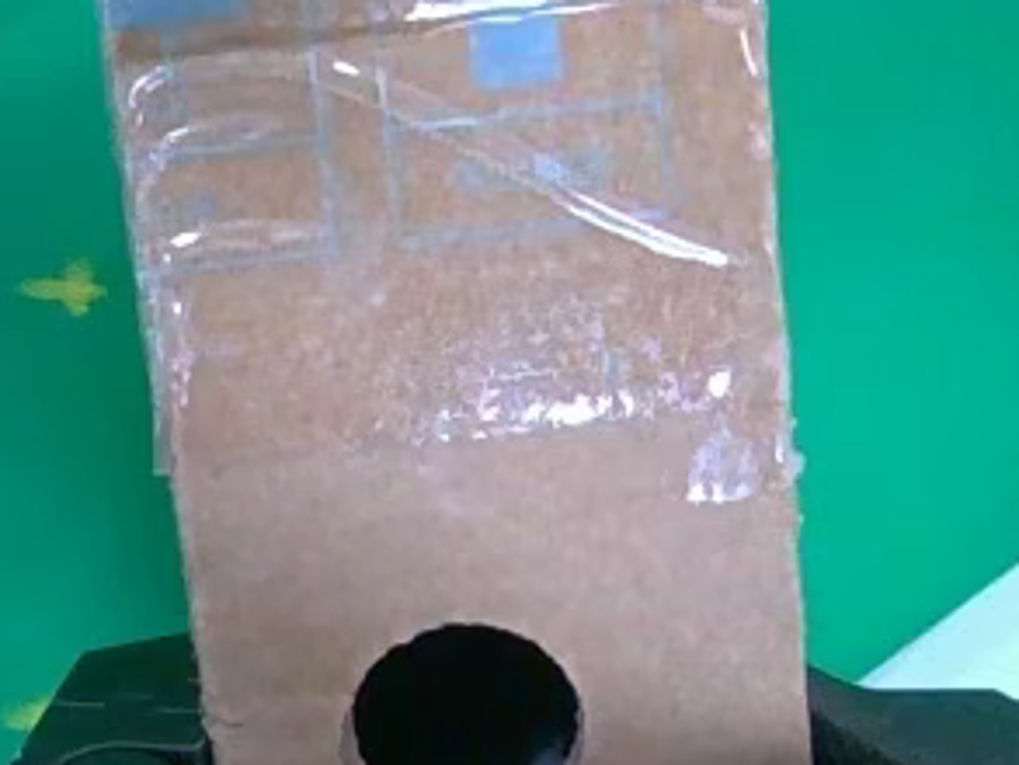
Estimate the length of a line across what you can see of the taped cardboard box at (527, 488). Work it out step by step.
True span: about 5.1 cm
Endpoints: (181, 513), (795, 470)
Span in pixels = sqrt((795 - 181)^2 + (513 - 470)^2) = 616 px
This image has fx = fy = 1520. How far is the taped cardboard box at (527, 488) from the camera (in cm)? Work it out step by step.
Depth = focal length * true span / span in pixels = 1520 * 5.1 / 616 = 12.6 cm
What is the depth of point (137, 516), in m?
0.358
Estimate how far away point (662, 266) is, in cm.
12.3
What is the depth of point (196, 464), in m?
0.125
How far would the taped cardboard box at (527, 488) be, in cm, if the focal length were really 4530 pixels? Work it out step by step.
Depth = focal length * true span / span in pixels = 4530 * 5.1 / 616 = 37.5 cm
